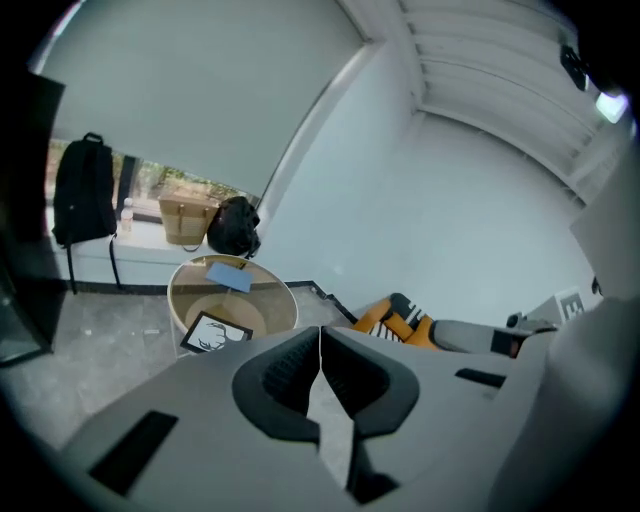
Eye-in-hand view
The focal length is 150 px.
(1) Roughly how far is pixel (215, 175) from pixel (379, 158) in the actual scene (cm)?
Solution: They're about 166.6 centimetres apart.
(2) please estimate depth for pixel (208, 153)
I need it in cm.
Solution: Close to 70.8 centimetres.
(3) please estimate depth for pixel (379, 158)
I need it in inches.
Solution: Close to 60.0 inches.
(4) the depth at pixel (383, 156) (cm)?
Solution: I'd estimate 154.5 centimetres.
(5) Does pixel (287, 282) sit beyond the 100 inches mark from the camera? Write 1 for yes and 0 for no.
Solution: 0
